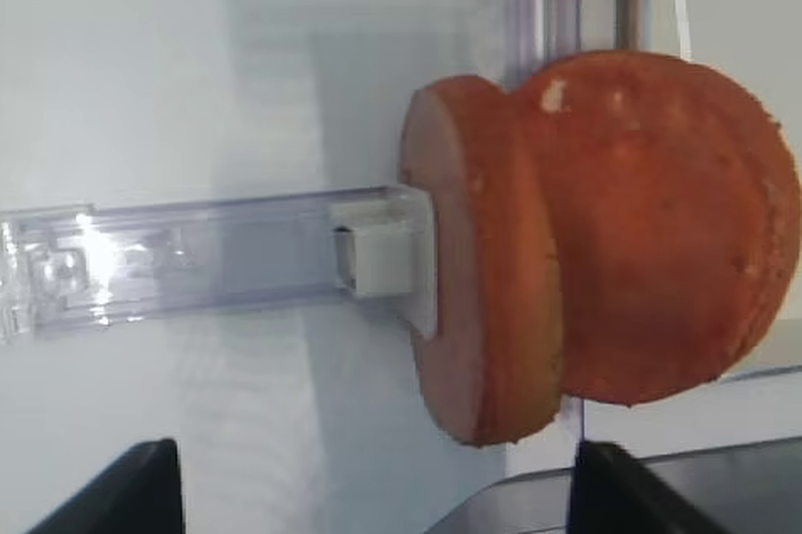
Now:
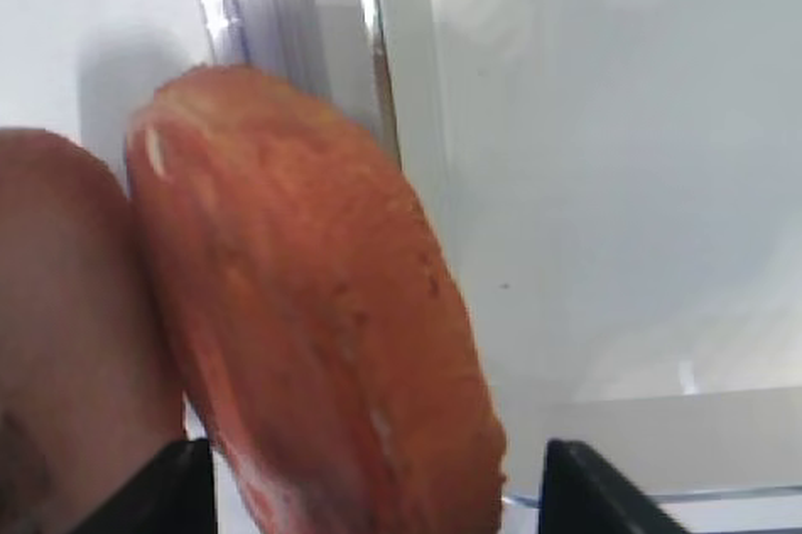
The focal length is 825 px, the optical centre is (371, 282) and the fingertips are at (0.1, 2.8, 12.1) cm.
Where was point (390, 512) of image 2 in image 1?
[763, 242]
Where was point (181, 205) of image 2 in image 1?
[572, 123]
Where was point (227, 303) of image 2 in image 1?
[603, 175]
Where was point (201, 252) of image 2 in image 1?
[588, 149]
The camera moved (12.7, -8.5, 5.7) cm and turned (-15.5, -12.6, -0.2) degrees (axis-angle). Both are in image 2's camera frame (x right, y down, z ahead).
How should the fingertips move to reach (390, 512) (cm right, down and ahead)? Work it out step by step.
In image 1: (763, 242)
Lens distortion: small
Corrected for the turn = (763, 242) rotated by (15.5, 12.6, 0.2) degrees = (1050, -14)
Shift in x = 1050 − 390 = 660 px
Pixels from centre = 1050 − 371 = 679 px
Depth = (focal length × move right − pixels from centre × move ahead) / shift = (825 × 12.7 − 679 × 5.7) / 660 = (10477.5 − 3870.3) / 660 = 6607.2 / 660 = 10.0 cm
Right of the camera = (x − centre x) × depth / focal length = (390 − 371) × 10.0 / 825 = 0.2 cm
Down from the camera = (y − centre y) × depth / focal length = (512 − 282) × 10.0 / 825 = 2.8 cm
Offset = (right, down, depth) − fingertips = (0.2, 2.8, 10.0) − (0.1, 2.8, 12.1) = (0.1, 0.0, -2.1) cm
Would closing now pinch that exact spot? yes
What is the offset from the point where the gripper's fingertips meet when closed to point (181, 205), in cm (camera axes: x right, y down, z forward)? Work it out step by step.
In image 1: (572, 123)
Lens distortion: small
Corrected for the turn = (572, 123) rotated by (15.5, 12.6, 0.2) degrees = (814, -154)
Shift in x = 814 − 181 = 633 px
Pixels from centre = 814 − 371 = 443 px
Depth = (focal length × move right − pixels from centre × move ahead) / shift = (825 × 12.7 − 443 × 5.7) / 633 = (10477.5 − 2525.1) / 633 = 7952.4 / 633 = 12.6 cm
Right of the camera = (x − centre x) × depth / focal length = (181 − 371) × 12.6 / 825 = -2.9 cm
Down from the camera = (y − centre y) × depth / focal length = (205 − 282) × 12.6 / 825 = -1.2 cm
Offset = (right, down, depth) − fingertips = (-2.9, -1.2, 12.6) − (0.1, 2.8, 12.1) = (-3.0, -4.0, 0.5) cm
Would closing now pinch that exact spot? no
